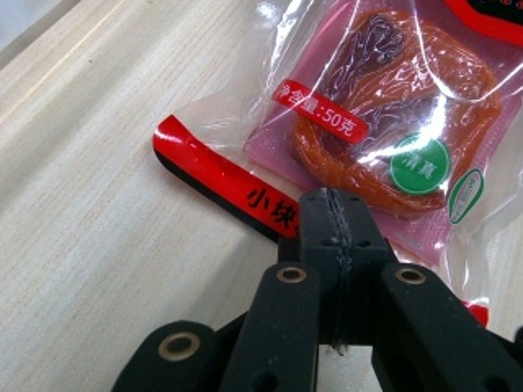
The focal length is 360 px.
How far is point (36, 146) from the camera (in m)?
0.105
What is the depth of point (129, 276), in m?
0.099
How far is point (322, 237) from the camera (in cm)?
7.7
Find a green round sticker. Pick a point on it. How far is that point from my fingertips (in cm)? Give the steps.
Where the fingertips would meet: at (327, 219), depth ≈ 11.4 cm
Green round sticker: at (420, 162), depth ≈ 11.4 cm
Forward = object depth - fingertip depth = 11.4 - 11.4 = 0.0 cm
Right of the fingertips ≈ 3.0 cm
Down from the fingertips ≈ -1.8 cm
Distance = √(forward² + right² + down²) = √(0.0² + 3.0² + (-1.8)²) = 3.5 cm
